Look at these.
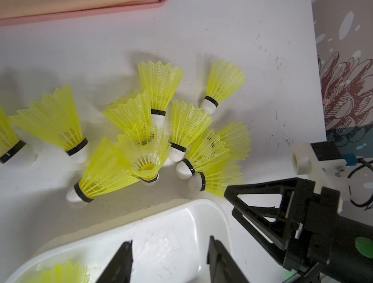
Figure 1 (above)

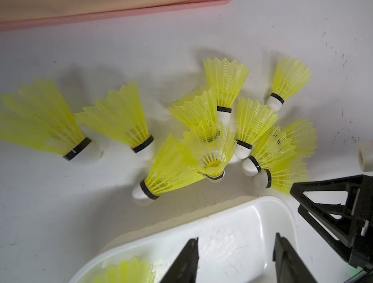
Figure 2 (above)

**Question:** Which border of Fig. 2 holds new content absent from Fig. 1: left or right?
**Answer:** left

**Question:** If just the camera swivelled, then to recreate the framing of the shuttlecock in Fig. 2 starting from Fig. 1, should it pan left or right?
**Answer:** left

